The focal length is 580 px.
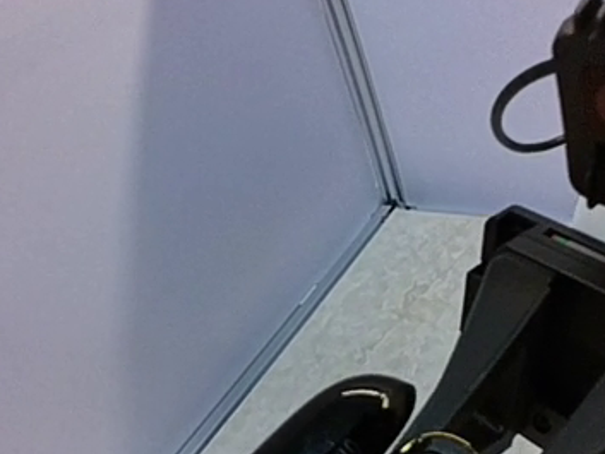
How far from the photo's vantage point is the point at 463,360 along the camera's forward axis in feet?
0.458

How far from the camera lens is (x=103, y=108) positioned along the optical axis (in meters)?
0.589

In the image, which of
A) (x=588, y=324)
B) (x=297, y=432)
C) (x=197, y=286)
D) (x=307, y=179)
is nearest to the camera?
(x=297, y=432)

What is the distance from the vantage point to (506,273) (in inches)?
6.07

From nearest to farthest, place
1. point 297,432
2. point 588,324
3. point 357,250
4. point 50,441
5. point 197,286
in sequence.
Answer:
point 297,432 → point 588,324 → point 50,441 → point 197,286 → point 357,250

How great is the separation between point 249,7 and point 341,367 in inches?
19.31

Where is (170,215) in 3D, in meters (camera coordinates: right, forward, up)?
(-0.155, 0.676, 0.015)

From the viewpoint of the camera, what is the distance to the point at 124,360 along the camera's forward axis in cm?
63.2

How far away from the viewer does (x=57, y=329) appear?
563mm

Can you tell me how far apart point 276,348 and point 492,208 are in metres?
0.446

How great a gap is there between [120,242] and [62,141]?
13.1 cm

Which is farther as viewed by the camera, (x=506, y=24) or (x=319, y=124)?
(x=319, y=124)

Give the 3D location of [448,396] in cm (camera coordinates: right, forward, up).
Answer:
(3.5, 13.3, -4.0)

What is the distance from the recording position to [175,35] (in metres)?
0.656

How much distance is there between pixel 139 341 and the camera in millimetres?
649

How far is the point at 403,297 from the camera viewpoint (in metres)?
0.807

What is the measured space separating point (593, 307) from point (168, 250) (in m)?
0.583

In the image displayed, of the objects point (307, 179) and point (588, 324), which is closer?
point (588, 324)

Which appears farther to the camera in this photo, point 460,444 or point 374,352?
point 374,352

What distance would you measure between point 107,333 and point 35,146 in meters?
0.219

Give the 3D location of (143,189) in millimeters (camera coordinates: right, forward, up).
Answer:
(-179, 641, 44)

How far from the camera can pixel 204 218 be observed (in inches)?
28.26

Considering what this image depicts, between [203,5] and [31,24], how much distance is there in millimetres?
234
